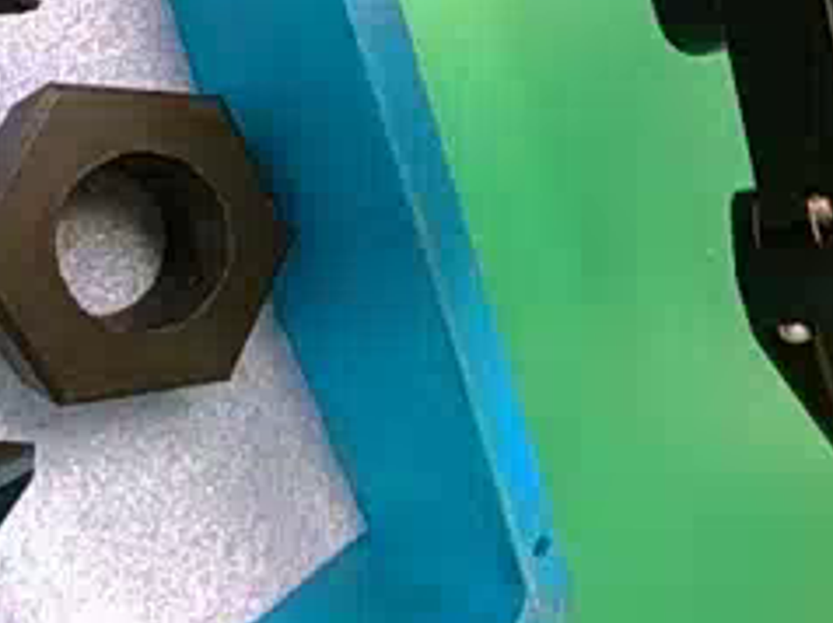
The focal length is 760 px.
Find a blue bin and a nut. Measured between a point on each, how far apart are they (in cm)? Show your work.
Blue bin: at (425, 236), depth ≈ 21.7 cm
Nut: at (141, 124), depth ≈ 22.7 cm
Offset in the image plane ≈ 9.1 cm
Depth offset = 22.7 − 21.7 = 1.0 cm
Distance = √(offset in the image plane² + depth offset²) = √(9.1² + 1.0²) = 9.2 cm
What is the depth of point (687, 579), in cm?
47.9
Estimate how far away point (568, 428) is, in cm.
41.6
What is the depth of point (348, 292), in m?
0.252
